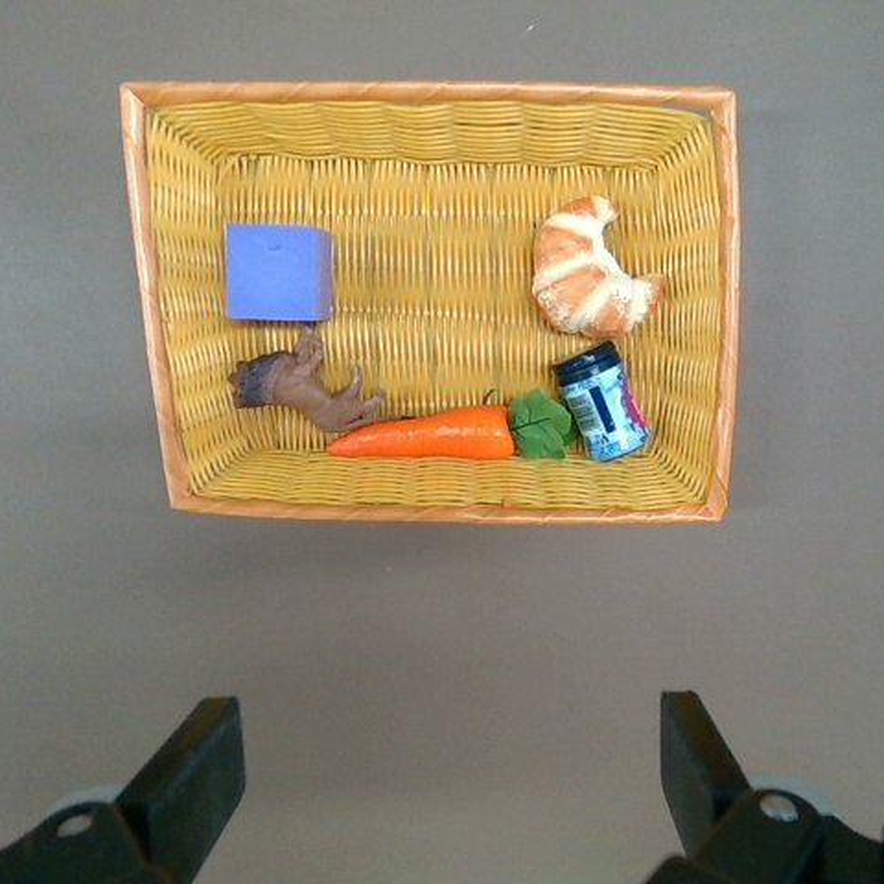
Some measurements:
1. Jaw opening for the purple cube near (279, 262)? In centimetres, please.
around 6.7 centimetres
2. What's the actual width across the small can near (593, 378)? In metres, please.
around 0.044 metres
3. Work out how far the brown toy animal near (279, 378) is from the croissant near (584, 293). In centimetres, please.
around 22.5 centimetres
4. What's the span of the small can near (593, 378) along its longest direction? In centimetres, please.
around 7.6 centimetres
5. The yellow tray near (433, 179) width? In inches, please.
around 15.5 inches
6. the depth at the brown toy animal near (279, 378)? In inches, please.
around 20.2 inches
